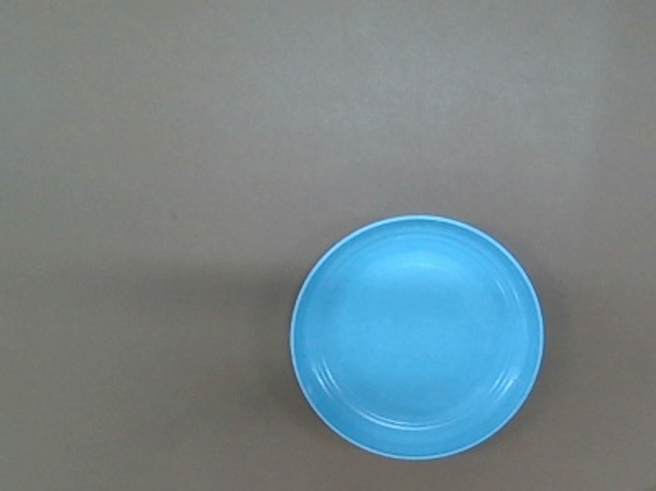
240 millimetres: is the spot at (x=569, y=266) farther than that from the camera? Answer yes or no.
yes

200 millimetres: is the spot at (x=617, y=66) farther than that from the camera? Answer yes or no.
yes

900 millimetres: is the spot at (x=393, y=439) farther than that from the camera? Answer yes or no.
no

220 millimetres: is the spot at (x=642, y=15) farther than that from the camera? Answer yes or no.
yes

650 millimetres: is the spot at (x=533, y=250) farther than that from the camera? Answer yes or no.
no

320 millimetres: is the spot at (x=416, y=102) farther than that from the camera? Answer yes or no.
yes

